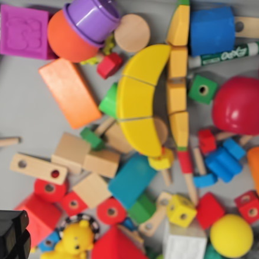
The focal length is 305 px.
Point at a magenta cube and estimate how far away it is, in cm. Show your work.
Position in the image: (24, 30)
Endpoints: (1, 31), (47, 32)
Apparent size = √((47 − 1)² + (32 − 31)²) = 46 px
Physical size ≈ 5.2 cm
Depth = focal length × physical size ÷ apparent size = 305 × 5.2 ÷ 46 = 34.5 cm
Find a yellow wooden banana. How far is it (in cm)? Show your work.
Position in the image: (138, 99)
Endpoints: (137, 150), (145, 47)
Apparent size = √((145 − 137)² + (150 − 47)²) = 103 px
Physical size ≈ 11.8 cm
Depth = focal length × physical size ÷ apparent size = 305 × 11.8 ÷ 103 = 34.9 cm
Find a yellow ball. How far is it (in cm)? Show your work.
Position in the image: (231, 235)
Endpoints: (216, 221), (247, 252)
Apparent size = √((247 − 216)² + (252 − 221)²) = 44 px
Physical size ≈ 5.9 cm
Depth = focal length × physical size ÷ apparent size = 305 × 5.9 ÷ 44 = 40.9 cm
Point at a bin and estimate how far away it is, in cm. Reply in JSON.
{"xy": [3, 117], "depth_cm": 43.0}
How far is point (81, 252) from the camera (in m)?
0.461
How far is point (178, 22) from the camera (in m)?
0.343
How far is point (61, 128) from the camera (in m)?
0.437
